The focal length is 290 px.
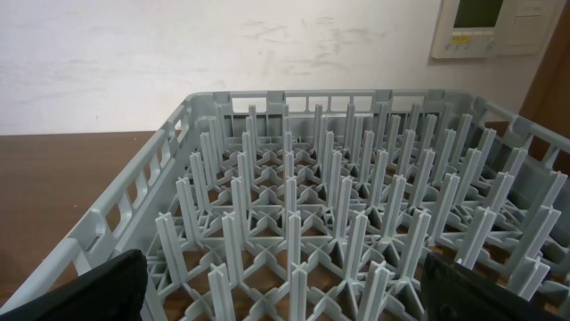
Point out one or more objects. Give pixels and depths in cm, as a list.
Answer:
- panel [485, 28]: 55.5 cm
- scuffed white wall [268, 45]: 54.6 cm

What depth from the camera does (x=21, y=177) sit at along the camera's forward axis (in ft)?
1.506

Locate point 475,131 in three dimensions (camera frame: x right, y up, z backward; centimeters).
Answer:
(32.1, 4.6, -47.7)

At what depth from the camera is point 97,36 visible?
0.524m

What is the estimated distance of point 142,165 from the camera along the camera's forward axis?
0.306 metres

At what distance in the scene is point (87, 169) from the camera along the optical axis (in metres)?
0.479

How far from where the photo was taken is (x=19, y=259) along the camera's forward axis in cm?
31.5

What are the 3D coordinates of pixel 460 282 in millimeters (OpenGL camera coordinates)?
(46, -32, -75)

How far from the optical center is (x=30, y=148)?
0.552 metres

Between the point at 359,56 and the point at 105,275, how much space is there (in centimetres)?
57.8

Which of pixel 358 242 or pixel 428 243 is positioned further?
pixel 428 243

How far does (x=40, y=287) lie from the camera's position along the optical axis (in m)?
0.171

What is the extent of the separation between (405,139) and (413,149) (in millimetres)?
120

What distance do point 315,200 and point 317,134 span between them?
16.6cm

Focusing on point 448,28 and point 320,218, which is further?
point 448,28

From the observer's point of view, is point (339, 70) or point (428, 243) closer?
point (428, 243)

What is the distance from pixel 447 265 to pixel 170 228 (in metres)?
0.208

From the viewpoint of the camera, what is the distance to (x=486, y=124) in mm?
457
